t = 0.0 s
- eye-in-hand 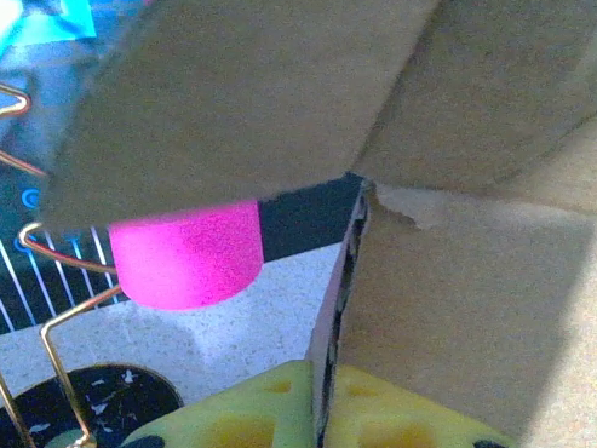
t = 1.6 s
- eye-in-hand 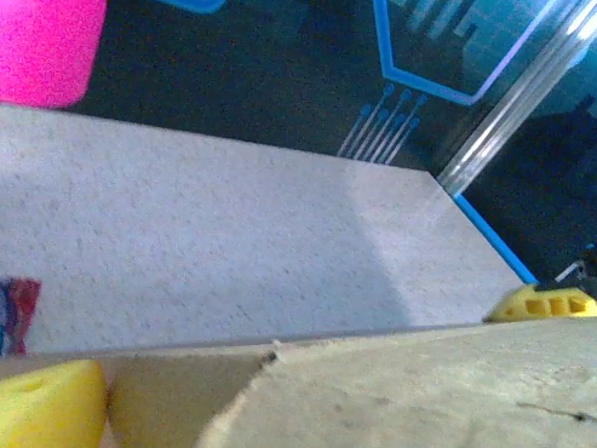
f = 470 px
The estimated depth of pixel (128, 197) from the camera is 44 centimeters.
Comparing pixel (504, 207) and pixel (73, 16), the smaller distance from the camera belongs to pixel (73, 16).
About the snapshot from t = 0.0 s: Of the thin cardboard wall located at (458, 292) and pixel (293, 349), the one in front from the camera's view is the thin cardboard wall located at (458, 292).
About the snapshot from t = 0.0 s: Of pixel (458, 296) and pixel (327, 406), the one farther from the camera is pixel (458, 296).
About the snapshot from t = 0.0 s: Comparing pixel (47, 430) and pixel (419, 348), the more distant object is pixel (47, 430).
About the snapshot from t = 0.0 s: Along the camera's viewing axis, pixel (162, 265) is 23 centimeters out.
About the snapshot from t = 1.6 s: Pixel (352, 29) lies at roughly 56 centimeters from the camera.
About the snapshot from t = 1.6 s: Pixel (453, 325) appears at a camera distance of 54 centimeters.
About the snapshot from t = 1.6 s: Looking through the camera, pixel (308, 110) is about 63 centimeters away.
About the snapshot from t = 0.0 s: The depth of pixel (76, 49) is 36 centimeters.
